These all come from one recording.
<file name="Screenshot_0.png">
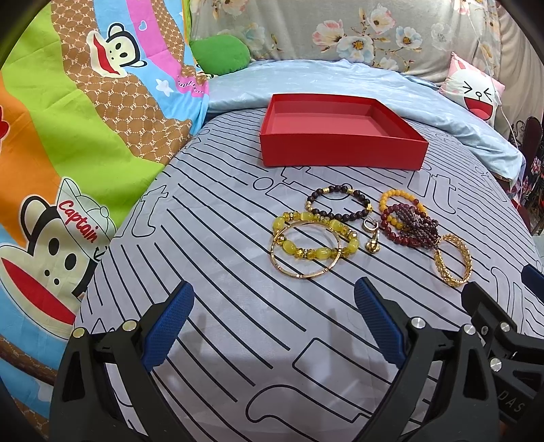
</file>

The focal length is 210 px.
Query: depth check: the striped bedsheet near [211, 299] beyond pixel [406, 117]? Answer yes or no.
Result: No
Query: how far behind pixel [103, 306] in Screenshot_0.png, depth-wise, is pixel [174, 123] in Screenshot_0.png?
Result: The additional distance from the camera to pixel [174, 123] in Screenshot_0.png, beyond pixel [103, 306] in Screenshot_0.png, is 251 mm.
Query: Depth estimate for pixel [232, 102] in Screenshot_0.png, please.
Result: The picture puts pixel [232, 102] in Screenshot_0.png at a depth of 455 mm.
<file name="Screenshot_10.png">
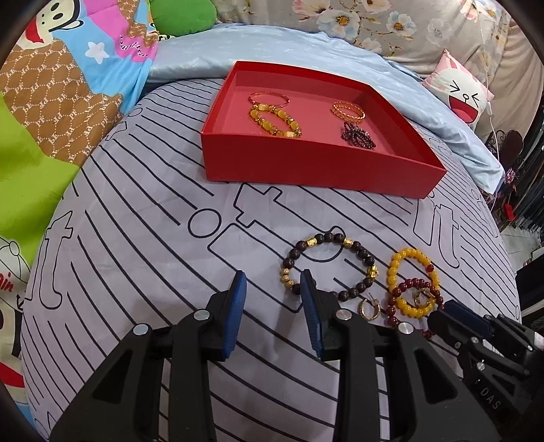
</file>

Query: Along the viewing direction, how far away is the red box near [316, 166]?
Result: In this image, the depth of the red box near [316, 166] is roughly 161 mm.
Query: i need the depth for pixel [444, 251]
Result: The scene depth at pixel [444, 251] is 167 mm.
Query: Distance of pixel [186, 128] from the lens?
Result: The distance between the camera and pixel [186, 128] comes out to 215 mm.
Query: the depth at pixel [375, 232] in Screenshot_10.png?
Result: The camera sees pixel [375, 232] in Screenshot_10.png at a depth of 167 mm.
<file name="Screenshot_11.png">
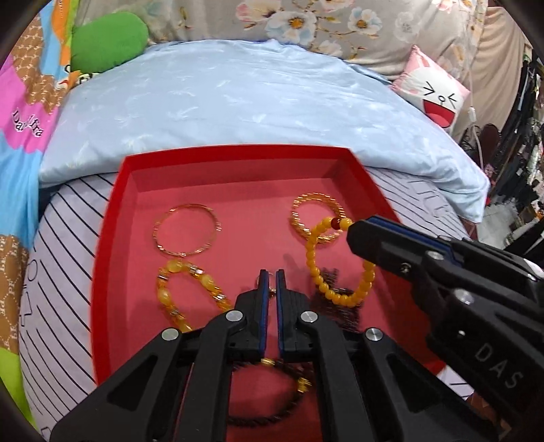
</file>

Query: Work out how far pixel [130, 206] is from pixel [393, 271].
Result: The segment joining pixel [130, 206] and pixel [393, 271] has a length of 209 mm.
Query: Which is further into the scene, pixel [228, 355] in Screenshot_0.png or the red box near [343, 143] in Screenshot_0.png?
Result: Out of pixel [228, 355] in Screenshot_0.png and the red box near [343, 143] in Screenshot_0.png, the one further from the camera is the red box near [343, 143] in Screenshot_0.png.
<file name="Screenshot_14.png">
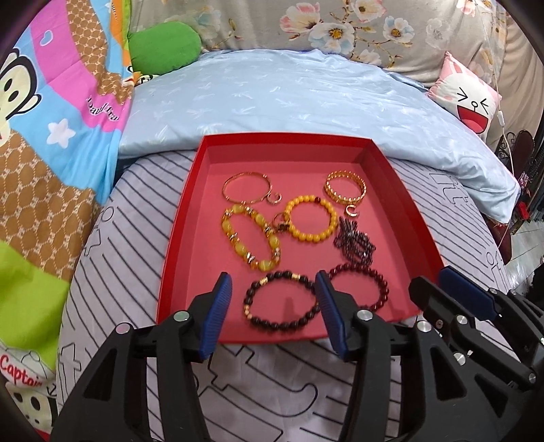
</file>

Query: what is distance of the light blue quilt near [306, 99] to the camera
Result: In camera coordinates, the light blue quilt near [306, 99] has a depth of 378 mm.
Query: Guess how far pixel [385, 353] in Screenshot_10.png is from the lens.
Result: The range from the camera to pixel [385, 353] in Screenshot_10.png is 62 mm.
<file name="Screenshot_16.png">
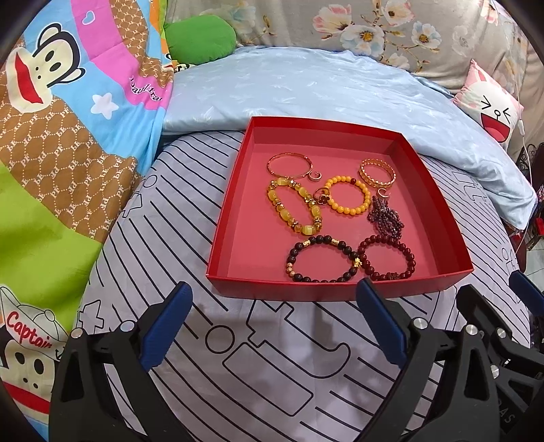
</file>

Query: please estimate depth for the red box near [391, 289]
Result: The red box near [391, 289] lies at roughly 143 mm from the camera.
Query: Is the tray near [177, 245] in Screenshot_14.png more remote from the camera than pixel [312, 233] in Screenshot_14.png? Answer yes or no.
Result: No
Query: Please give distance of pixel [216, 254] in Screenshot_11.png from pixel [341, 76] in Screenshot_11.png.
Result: Measured point to point, pixel [216, 254] in Screenshot_11.png and pixel [341, 76] in Screenshot_11.png are 739 mm apart.
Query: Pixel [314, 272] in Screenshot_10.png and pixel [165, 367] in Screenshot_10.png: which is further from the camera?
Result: Of pixel [314, 272] in Screenshot_10.png and pixel [165, 367] in Screenshot_10.png, the one farther from the camera is pixel [314, 272] in Screenshot_10.png.
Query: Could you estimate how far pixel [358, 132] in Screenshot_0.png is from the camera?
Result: The z-distance from the camera to pixel [358, 132] in Screenshot_0.png is 349 mm.
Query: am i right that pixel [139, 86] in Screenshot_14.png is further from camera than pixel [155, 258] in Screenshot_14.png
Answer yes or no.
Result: Yes
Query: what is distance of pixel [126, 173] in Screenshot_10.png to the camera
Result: The camera is separated from pixel [126, 173] in Screenshot_10.png by 165 mm.
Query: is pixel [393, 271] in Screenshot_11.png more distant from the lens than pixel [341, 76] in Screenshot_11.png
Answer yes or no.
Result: No
